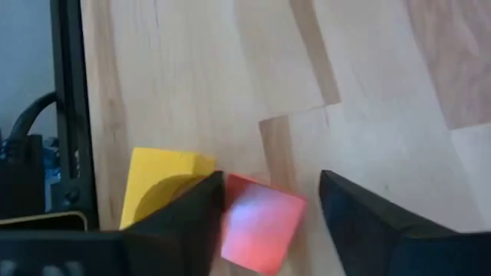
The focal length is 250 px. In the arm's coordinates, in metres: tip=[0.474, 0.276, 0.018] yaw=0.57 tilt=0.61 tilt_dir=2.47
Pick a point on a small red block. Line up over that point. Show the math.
Small red block: at (261, 222)
Where the gripper would land: (277, 183)
Offset right in the picture ≈ -0.004 m
Offset up in the picture ≈ -0.016 m
Picture right, in the arm's axes = (cos(yaw), sin(yaw)) = (cos(0.57), sin(0.57)) = (0.842, 0.540)
Picture up, in the arm's axes = (-sin(yaw), cos(yaw)) = (-0.540, 0.842)
Move = offset right × picture right + offset up × picture up = -0.004 × (0.842, 0.540) + (-0.016) × (-0.540, 0.842) = (0.005, -0.016) m
Goal = tip + move = (0.474, 0.276) + (0.005, -0.016) = (0.479, 0.260) m
Distance to move = √(0.005² + (-0.016)²) = 0.017 m
Already lined up (within 0.02 m)? 0.017 < 0.02, so yes
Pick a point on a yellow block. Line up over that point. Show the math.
Yellow block: at (166, 184)
Where the gripper would land: (277, 183)
Offset right in the picture ≈ -0.045 m
Offset up in the picture ≈ -0.001 m
Picture right, in the arm's axes = (cos(yaw), sin(yaw)) = (cos(0.57), sin(0.57)) = (0.842, 0.540)
Picture up, in the arm's axes = (-sin(yaw), cos(yaw)) = (-0.540, 0.842)
Move = offset right × picture right + offset up × picture up = -0.045 × (0.842, 0.540) + (-0.001) × (-0.540, 0.842) = (-0.037, -0.025) m
Goal = tip + move = (0.474, 0.276) + (-0.037, -0.025) = (0.437, 0.251) m
Distance to move = √((-0.037)² + (-0.025)²) = 0.045 m
Already lined up (within 0.02 m)? 0.045 ≥ 0.02, so no
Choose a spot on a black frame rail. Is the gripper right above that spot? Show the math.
Black frame rail: at (68, 115)
Where the gripper would land: (277, 183)
Offset right in the picture ≈ -0.126 m
Offset up in the picture ≈ 0.041 m
Picture right, in the arm's axes = (cos(yaw), sin(yaw)) = (cos(0.57), sin(0.57)) = (0.842, 0.540)
Picture up, in the arm's axes = (-sin(yaw), cos(yaw)) = (-0.540, 0.842)
Move = offset right × picture right + offset up × picture up = -0.126 × (0.842, 0.540) + 0.041 × (-0.540, 0.842) = (-0.128, -0.034) m
Goal = tip + move = (0.474, 0.276) + (-0.128, -0.034) = (0.346, 0.242) m
Distance to move = √((-0.128)² + (-0.034)²) = 0.132 m
Lined up (within 0.02 m)? 0.132 ≥ 0.02, so no
